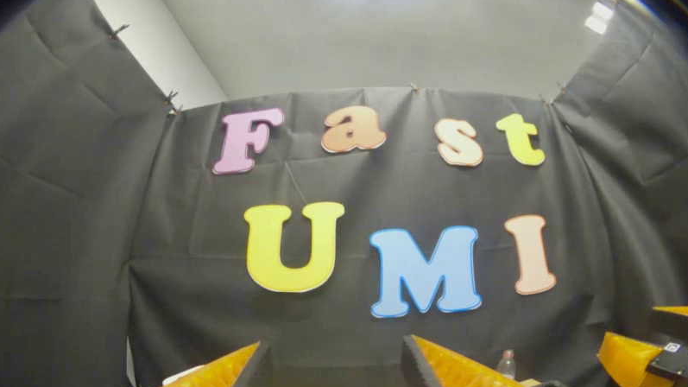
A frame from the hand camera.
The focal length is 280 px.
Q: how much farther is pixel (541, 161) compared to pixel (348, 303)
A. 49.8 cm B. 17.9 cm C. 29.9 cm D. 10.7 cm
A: B.
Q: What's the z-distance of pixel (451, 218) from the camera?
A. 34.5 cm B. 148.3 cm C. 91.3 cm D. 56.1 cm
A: C.
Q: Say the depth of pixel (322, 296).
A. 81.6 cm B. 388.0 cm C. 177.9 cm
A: A.
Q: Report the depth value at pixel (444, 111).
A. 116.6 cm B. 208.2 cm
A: A.
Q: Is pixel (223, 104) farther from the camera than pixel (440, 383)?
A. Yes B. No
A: A.
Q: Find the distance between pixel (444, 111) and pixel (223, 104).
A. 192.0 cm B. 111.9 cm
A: B.
